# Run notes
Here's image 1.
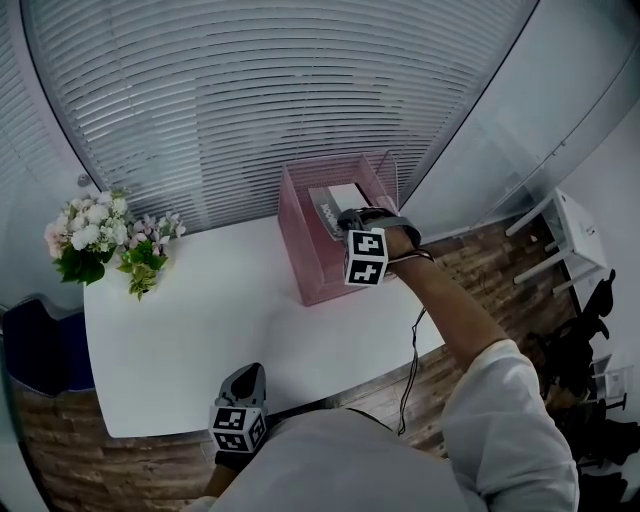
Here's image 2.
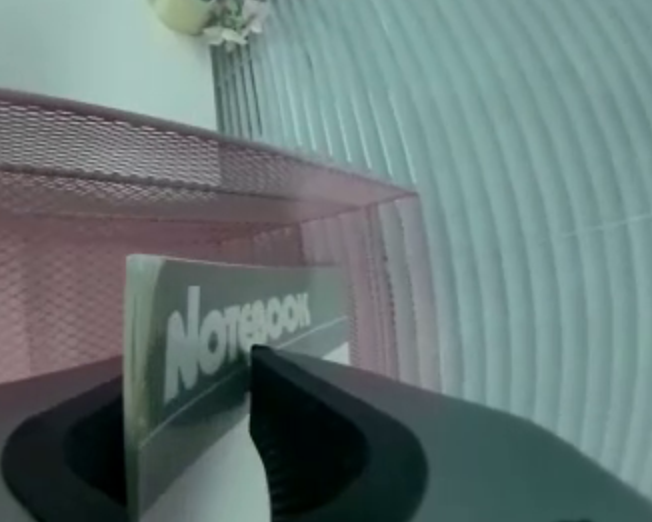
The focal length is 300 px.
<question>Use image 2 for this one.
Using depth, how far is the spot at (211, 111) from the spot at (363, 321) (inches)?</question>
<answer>14.8 inches</answer>
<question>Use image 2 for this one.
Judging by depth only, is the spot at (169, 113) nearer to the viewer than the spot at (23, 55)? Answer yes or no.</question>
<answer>no</answer>
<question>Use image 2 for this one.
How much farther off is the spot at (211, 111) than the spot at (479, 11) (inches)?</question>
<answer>6.7 inches</answer>
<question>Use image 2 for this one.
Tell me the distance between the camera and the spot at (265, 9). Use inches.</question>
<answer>14.3 inches</answer>
